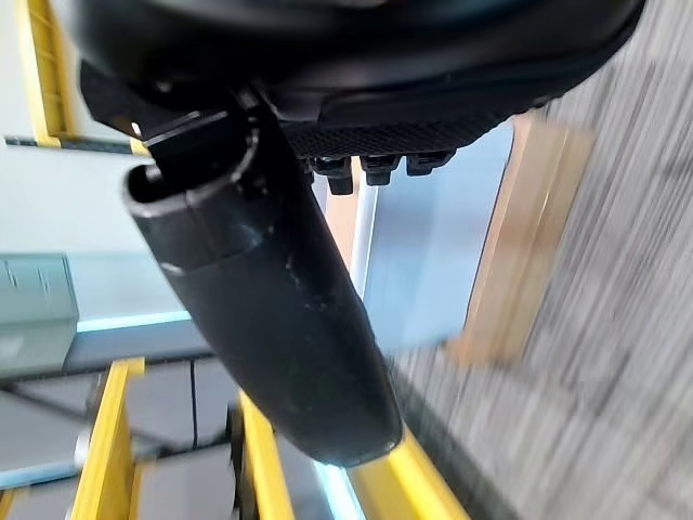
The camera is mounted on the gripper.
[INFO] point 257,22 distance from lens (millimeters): 43
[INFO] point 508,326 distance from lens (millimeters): 683
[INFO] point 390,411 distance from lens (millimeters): 91
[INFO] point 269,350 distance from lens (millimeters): 69
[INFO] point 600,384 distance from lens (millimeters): 618
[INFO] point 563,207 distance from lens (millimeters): 636
